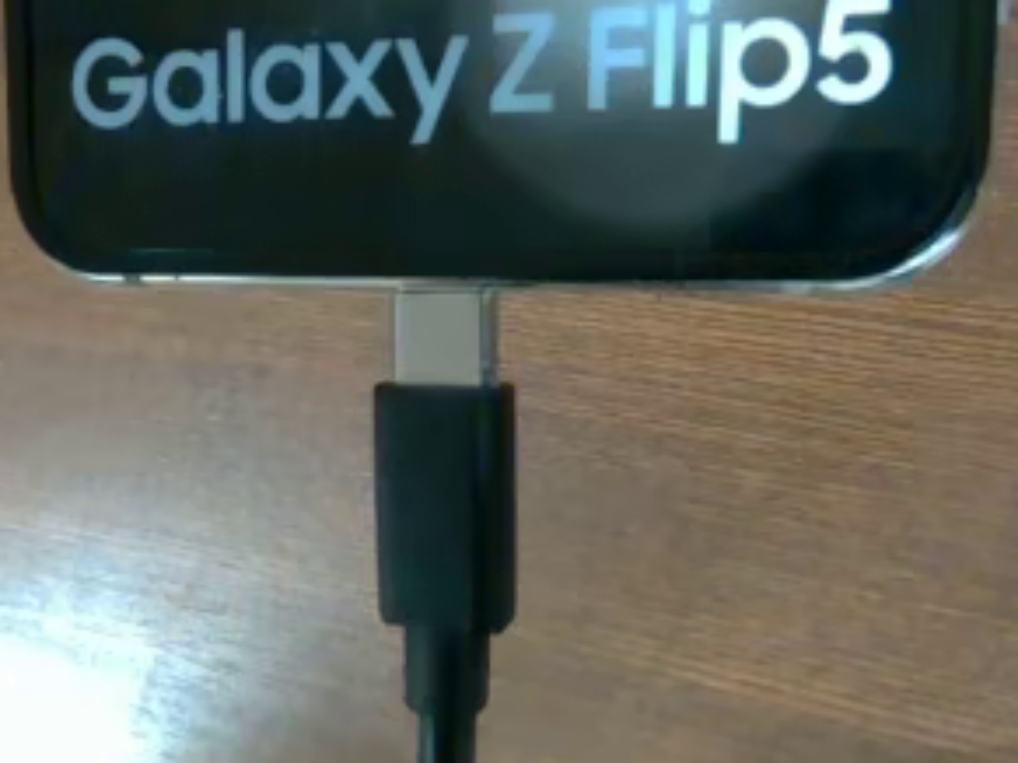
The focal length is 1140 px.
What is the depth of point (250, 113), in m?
0.082
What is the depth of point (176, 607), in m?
0.384
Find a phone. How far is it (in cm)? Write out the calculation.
Pixel: (439, 40)
Edge pixels: (12, 43), (995, 43)
Apparent span = 995 - 12 = 983 px
True span: about 7.0 cm
Depth = focal length * true span / apparent span = 1140 * 7.0 / 983 = 8.1 cm
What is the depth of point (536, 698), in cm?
32.9
